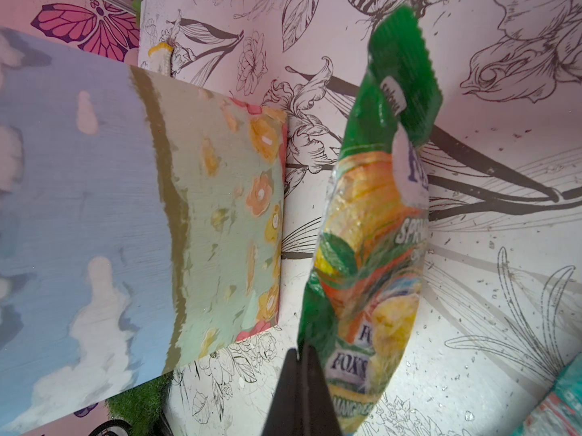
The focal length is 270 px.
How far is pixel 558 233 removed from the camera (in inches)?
5.78

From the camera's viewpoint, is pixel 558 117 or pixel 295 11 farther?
pixel 295 11

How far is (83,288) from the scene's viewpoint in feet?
0.437

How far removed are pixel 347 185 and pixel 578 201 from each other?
142mm

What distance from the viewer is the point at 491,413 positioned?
0.561 feet

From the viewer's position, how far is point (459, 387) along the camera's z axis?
0.182 m

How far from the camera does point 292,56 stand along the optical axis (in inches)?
10.73

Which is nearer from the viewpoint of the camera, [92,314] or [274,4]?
[92,314]

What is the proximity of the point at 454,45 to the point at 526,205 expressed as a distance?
0.353ft

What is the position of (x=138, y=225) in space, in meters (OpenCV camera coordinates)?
(-0.081, 0.003, 0.149)

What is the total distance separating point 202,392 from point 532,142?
1.493ft

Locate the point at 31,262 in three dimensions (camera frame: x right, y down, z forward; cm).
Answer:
(-10.6, 1.7, 11.6)

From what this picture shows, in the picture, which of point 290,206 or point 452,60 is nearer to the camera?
point 452,60

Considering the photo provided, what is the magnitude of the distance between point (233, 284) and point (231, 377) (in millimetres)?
198

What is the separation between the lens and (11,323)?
0.116m

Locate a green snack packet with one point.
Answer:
(376, 232)

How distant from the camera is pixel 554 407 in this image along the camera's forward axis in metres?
0.127

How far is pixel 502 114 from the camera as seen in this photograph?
0.161 meters
